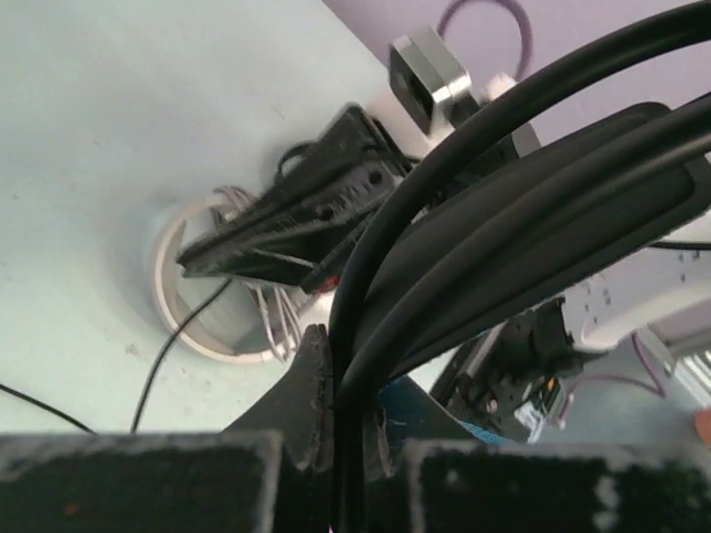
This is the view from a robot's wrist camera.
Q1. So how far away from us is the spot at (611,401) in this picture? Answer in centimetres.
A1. Around 82.2 cm.

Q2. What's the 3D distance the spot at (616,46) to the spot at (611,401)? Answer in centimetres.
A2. Around 84.5 cm.

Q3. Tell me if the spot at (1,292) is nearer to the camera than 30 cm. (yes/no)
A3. No.

